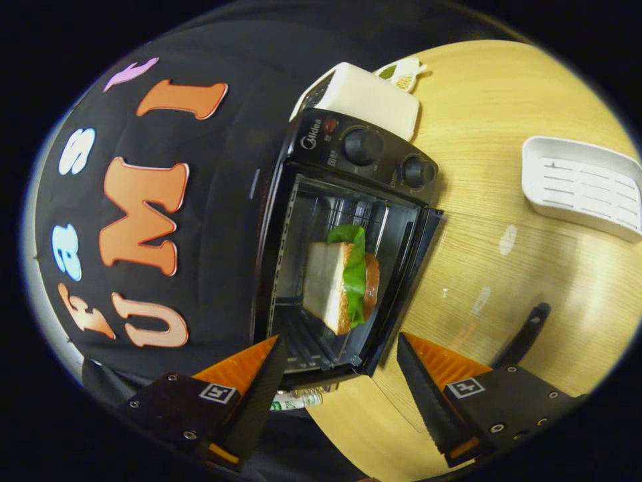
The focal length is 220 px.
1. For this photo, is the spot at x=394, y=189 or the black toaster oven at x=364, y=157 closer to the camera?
The black toaster oven at x=364, y=157, by the look of it.
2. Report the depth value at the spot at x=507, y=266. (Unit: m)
Close to 0.152 m.
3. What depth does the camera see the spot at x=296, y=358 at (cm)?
The spot at x=296, y=358 sits about 21.5 cm away.
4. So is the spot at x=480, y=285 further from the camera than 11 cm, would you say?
Yes.
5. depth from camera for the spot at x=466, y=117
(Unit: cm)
Maybe 19.4 cm.
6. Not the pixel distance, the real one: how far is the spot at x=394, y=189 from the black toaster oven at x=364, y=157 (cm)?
~4.8 cm
